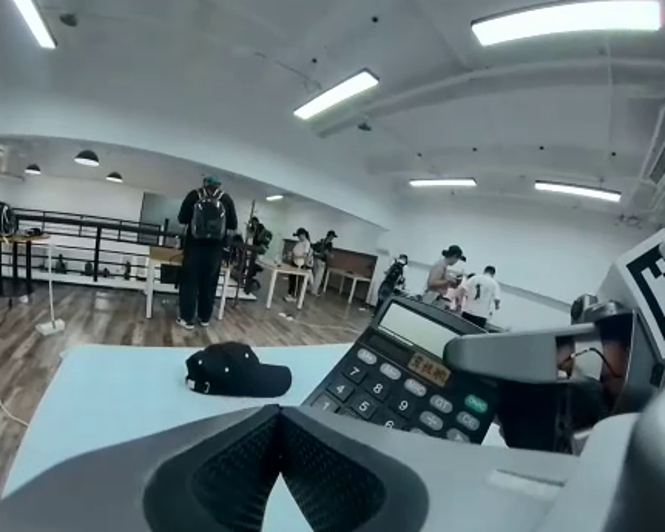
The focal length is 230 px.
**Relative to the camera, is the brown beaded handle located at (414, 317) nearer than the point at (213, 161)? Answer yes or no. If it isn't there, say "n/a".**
n/a

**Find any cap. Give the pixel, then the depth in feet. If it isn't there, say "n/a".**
(236, 369), 1.6 feet

